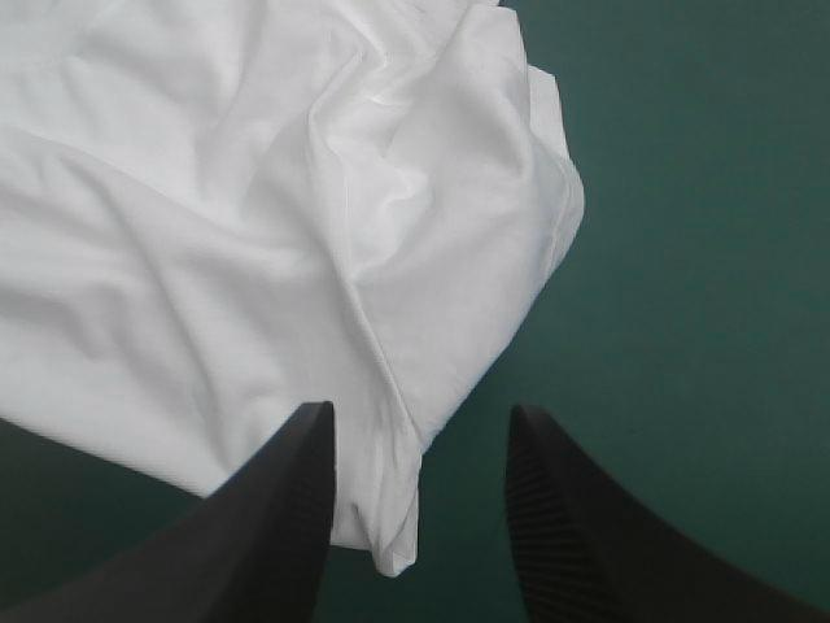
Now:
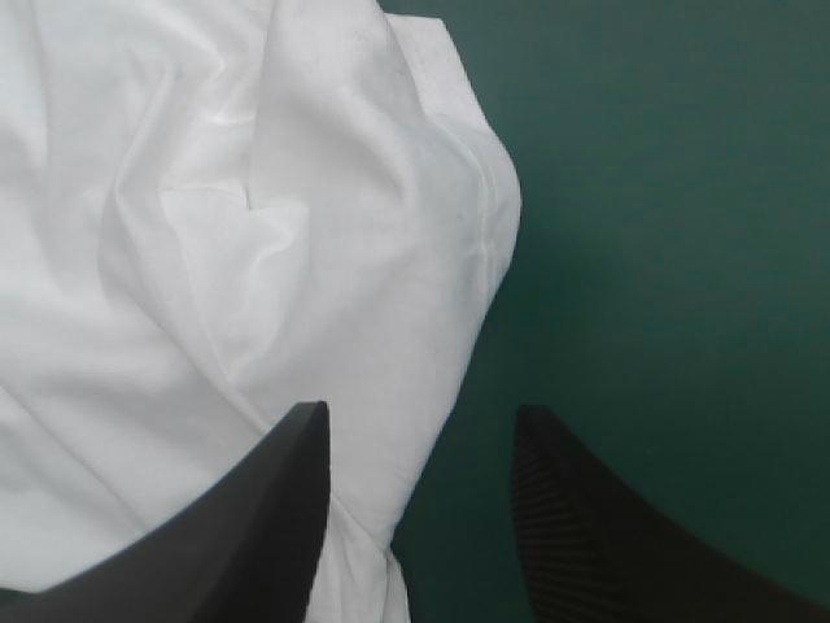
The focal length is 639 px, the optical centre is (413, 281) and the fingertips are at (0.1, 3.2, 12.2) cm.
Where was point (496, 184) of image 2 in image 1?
[573, 194]
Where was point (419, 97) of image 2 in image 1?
[529, 121]
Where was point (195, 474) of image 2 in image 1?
[274, 368]
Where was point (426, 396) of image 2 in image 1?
[493, 327]
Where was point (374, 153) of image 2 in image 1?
[506, 138]
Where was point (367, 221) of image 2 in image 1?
[490, 183]
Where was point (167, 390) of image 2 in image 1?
[288, 280]
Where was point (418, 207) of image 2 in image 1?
[530, 181]
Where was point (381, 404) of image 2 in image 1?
[459, 326]
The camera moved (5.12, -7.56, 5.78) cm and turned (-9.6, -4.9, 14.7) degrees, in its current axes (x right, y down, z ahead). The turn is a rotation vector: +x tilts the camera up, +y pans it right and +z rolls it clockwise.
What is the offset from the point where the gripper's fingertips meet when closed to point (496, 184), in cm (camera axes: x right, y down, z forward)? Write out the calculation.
Match in image 1: (573, 194)
Lens distortion: small
Without the rotation = (573, 194) rotated by (9.6, 4.9, -14.7) degrees = (597, 30)
Parallax in y = 30 - 184 = -154 px
Pixels from centre = 30 - 281 = -251 px
Depth = (focal length * move down - pixels from centre * move ahead) / parallax = (639 * (-7.56) - (-251) * 5.78) / (-154) = (-4830.84 - (-1450.78)) / (-154) = -3380.06 / (-154) = 21.9 cm
Right of the camera = (x - centre x) * depth / focal length = (496 - 413) * 21.9 / 639 = 2.8 cm
Down from the camera = (y - centre y) * depth / focal length = (184 - 281) * 21.9 / 639 = -3.3 cm
Offset = (right, down, depth) - fingertips = (2.8, -3.3, 21.9) - (0.1, 3.2, 12.2) = (2.7, -6.5, 9.7) cm
Between the fingers? no
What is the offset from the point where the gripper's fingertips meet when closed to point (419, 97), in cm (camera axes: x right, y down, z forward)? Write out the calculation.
Match in image 1: (529, 121)
Lens distortion: small
Without the rotation = (529, 121) rotated by (9.6, 4.9, -14.7) degrees = (532, -36)
Parallax in y = -36 - 97 = -133 px
Pixels from centre = -36 - 281 = -317 px
Depth = (focal length * move down - pixels from centre * move ahead) / parallax = (639 * (-7.56) - (-317) * 5.78) / (-133) = (-4830.84 - (-1832.26)) / (-133) = -2998.58 / (-133) = 22.5 cm
Right of the camera = (x - centre x) * depth / focal length = (419 - 413) * 22.5 / 639 = 0.2 cm
Down from the camera = (y - centre y) * depth / focal length = (97 - 281) * 22.5 / 639 = -6.5 cm
Offset = (right, down, depth) - fingertips = (0.2, -6.5, 22.5) - (0.1, 3.2, 12.2) = (0.1, -9.7, 10.3) cm
Between the fingers? no
